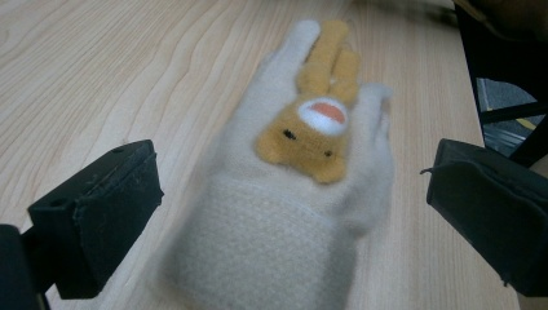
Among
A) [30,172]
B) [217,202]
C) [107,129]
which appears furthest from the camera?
[107,129]

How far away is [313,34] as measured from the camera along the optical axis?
0.183 metres

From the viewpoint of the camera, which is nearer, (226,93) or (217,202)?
(217,202)

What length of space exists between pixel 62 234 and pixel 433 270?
17.0 centimetres

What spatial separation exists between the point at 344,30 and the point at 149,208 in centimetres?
17.6

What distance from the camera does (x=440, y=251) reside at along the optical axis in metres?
0.160

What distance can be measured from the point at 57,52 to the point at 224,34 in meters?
0.120

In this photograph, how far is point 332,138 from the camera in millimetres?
116

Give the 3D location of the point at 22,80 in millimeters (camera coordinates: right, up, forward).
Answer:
(-159, 47, 176)

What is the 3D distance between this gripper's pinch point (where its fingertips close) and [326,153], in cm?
2.1

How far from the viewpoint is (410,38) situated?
28.1 centimetres

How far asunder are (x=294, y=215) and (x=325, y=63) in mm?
97

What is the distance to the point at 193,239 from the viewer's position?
10.8cm

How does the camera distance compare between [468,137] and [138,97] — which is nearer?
[138,97]

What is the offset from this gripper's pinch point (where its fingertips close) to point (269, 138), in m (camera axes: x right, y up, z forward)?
(-0.007, 0.002, 0.015)

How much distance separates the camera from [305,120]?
0.116m

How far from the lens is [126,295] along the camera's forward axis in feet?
0.404

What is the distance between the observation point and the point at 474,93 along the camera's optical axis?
0.849ft

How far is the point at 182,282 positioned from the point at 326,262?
5.4 cm

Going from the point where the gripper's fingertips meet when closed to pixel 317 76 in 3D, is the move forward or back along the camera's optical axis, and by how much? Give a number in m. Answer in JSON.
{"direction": "forward", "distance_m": 0.043}

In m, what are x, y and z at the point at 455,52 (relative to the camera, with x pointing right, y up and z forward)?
(0.182, 0.104, 0.280)

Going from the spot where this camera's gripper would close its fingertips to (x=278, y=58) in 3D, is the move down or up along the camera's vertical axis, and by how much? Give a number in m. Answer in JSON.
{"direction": "up", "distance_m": 0.055}

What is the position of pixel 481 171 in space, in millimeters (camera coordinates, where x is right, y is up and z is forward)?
(52, -4, 70)

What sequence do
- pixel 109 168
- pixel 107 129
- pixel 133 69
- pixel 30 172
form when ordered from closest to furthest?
pixel 109 168, pixel 30 172, pixel 107 129, pixel 133 69

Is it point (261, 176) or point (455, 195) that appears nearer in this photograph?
point (455, 195)

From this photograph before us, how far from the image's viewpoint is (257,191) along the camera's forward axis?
115mm

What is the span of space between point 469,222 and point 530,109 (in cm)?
123.6
